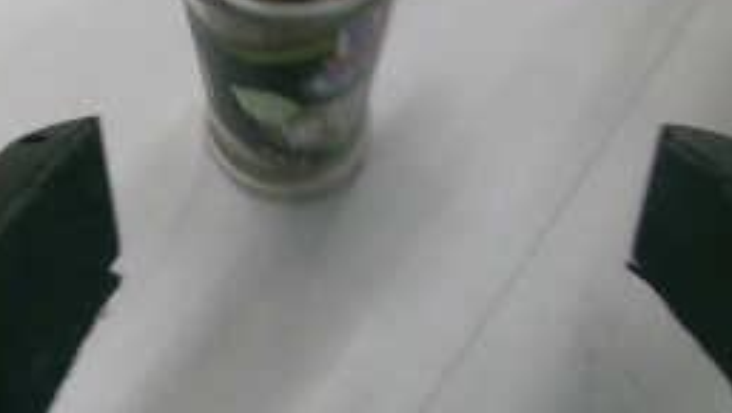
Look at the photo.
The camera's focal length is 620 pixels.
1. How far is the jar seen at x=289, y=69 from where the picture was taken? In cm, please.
Roughly 10.0cm.
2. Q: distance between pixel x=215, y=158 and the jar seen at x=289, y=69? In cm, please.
I get 6.4cm.
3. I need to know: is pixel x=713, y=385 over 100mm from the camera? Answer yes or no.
Yes.
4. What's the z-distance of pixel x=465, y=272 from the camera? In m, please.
Its depth is about 0.155m.
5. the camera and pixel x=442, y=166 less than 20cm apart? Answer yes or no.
Yes.
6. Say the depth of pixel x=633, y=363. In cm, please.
Around 15.2cm.
